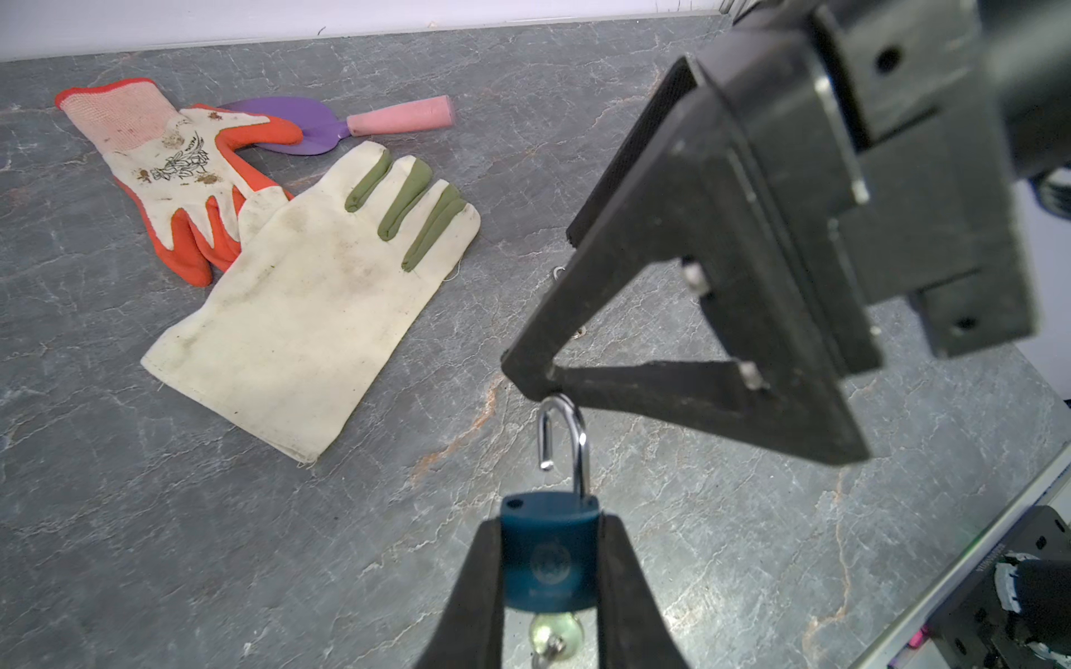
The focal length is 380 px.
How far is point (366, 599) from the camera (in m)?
0.236
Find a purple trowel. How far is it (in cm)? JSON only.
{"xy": [421, 115], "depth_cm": 36.7}
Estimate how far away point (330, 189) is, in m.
0.324
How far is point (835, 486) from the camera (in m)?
0.329
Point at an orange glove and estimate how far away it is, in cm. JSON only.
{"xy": [206, 200], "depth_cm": 30.0}
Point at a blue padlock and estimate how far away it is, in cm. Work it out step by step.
Pixel: (548, 521)
Opposite edges: (502, 503), (598, 503)
Size in the image = 598 - 502 = 96 px
Physical size ≈ 2.4 cm
Distance = focal length × physical size / size in the image = 380 × 2.4 / 96 = 9.5 cm
